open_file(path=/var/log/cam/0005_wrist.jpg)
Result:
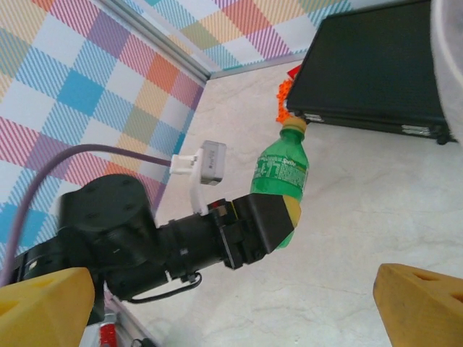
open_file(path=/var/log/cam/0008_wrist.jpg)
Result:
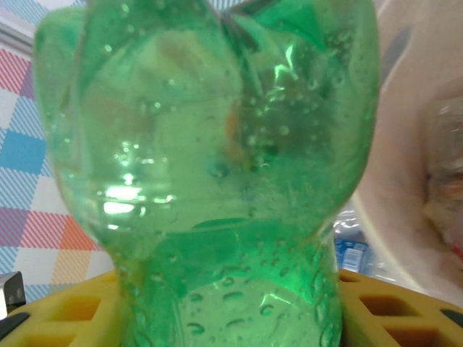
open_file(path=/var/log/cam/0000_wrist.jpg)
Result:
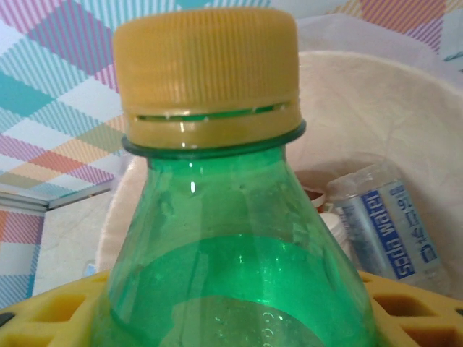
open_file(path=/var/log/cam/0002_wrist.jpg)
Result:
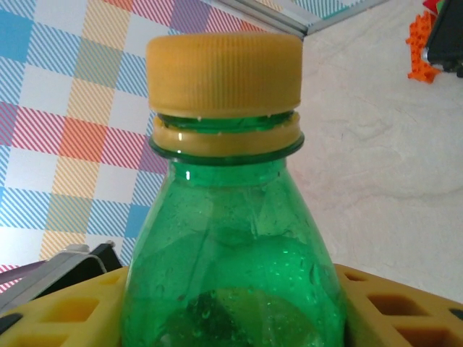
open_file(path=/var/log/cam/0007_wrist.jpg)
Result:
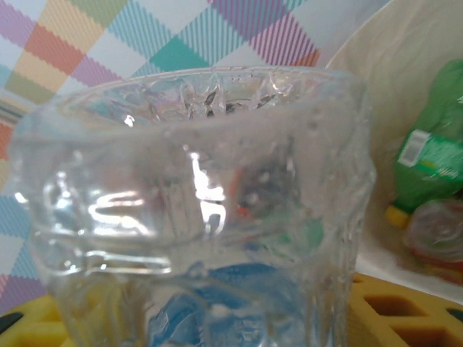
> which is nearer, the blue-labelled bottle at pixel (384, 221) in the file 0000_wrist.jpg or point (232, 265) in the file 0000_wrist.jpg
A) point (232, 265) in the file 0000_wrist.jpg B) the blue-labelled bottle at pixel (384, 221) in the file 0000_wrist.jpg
A)
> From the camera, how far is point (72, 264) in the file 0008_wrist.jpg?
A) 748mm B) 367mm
A)
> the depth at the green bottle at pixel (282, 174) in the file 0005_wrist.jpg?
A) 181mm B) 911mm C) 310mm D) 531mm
C)
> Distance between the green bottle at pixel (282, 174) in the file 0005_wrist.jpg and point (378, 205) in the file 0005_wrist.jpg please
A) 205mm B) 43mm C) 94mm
A)
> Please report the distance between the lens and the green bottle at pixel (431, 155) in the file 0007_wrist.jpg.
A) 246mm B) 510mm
A)
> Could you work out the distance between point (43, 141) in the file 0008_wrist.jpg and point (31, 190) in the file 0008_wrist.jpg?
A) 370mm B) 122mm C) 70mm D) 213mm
B)
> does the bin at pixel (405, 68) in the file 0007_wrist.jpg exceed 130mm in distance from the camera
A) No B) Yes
B)
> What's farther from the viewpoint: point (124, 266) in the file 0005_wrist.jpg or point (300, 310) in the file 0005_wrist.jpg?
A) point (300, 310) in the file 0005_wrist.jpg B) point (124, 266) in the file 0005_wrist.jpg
A)
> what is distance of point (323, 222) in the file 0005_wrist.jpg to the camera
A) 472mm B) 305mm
A)
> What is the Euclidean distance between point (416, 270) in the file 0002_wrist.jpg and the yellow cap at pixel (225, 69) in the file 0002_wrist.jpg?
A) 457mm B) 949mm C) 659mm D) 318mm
A)
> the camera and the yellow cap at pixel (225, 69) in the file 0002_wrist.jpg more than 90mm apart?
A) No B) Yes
A)
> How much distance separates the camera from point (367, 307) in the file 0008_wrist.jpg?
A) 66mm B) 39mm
A)
